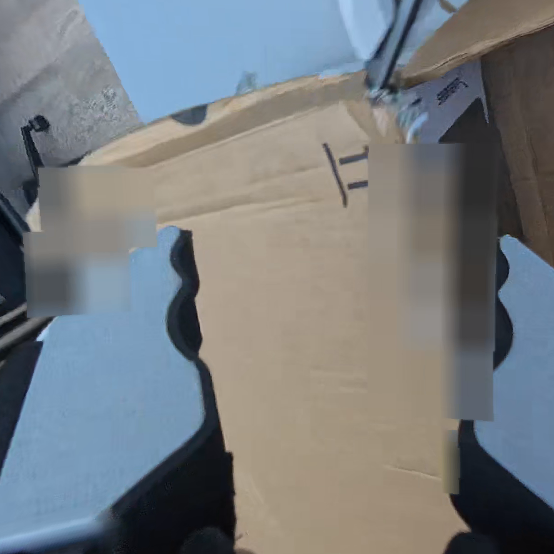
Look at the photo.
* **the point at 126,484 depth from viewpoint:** 7 centimetres
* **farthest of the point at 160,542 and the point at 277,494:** the point at 277,494
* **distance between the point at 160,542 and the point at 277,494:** 49 centimetres
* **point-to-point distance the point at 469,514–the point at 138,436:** 5 centimetres
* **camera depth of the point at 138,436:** 7 centimetres
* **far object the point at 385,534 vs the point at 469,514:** the point at 385,534
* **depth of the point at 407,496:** 41 centimetres
